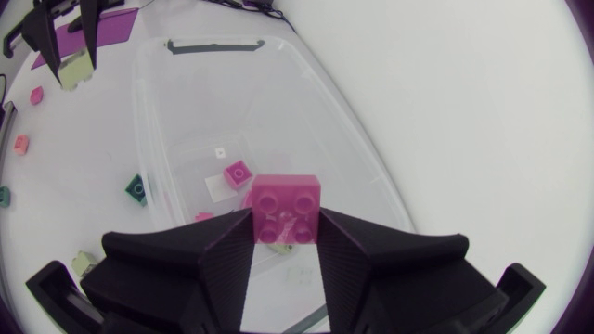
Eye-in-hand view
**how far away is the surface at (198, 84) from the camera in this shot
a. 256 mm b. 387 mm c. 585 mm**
a

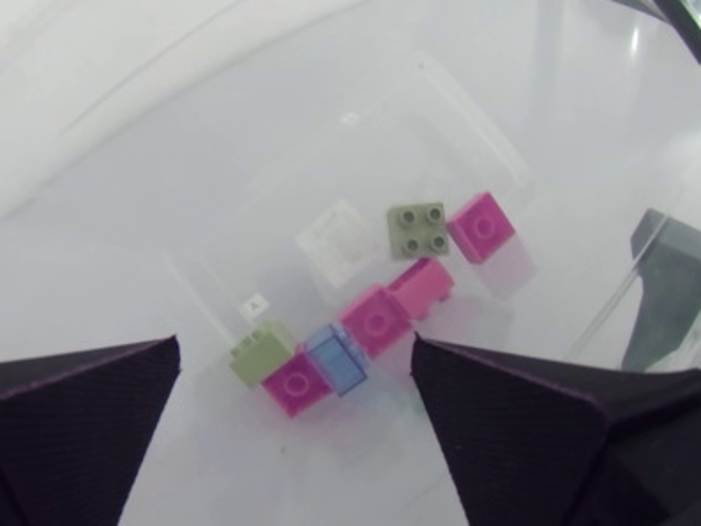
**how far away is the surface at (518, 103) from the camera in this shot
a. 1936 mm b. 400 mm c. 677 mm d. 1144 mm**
b

